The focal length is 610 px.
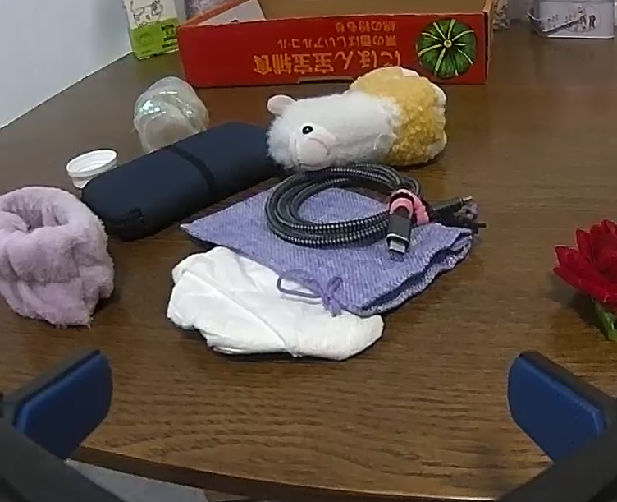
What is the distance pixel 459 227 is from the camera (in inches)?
12.74

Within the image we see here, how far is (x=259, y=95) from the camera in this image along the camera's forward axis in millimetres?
607

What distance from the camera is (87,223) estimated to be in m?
0.30

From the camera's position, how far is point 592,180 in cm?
37.6

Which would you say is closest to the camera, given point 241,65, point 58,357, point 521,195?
point 58,357

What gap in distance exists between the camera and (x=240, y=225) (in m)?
0.36

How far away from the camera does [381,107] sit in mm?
388

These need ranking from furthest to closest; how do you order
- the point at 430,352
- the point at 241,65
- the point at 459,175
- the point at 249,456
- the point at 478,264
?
the point at 241,65 > the point at 459,175 > the point at 478,264 > the point at 430,352 > the point at 249,456

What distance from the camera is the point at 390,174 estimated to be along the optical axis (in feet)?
1.21

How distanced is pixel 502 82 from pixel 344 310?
395 millimetres

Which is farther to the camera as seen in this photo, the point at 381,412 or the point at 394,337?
the point at 394,337

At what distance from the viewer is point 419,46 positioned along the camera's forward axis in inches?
22.05

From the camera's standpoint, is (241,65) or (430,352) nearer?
(430,352)

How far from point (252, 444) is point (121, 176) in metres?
0.23

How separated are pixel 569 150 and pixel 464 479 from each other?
0.30m

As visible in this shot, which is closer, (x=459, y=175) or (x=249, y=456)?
(x=249, y=456)

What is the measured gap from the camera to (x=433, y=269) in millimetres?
302

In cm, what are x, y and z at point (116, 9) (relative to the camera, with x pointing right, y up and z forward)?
(-34.9, 43.2, 100.5)

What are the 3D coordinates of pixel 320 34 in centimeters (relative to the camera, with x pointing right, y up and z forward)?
(1.2, 21.5, 58.2)

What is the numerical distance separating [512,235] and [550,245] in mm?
23

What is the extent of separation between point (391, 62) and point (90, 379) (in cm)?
52.2

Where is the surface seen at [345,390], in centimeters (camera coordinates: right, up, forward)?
(1.5, -5.8, 24.8)
